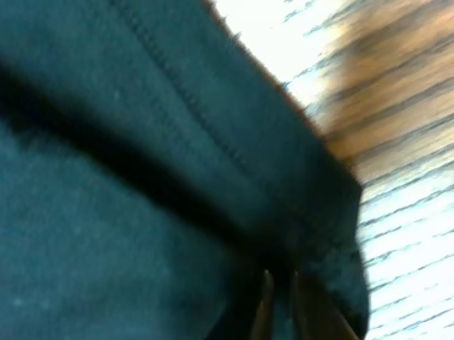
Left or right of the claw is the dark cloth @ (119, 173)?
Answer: Left.
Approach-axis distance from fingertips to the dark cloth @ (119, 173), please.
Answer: 0.028 m.
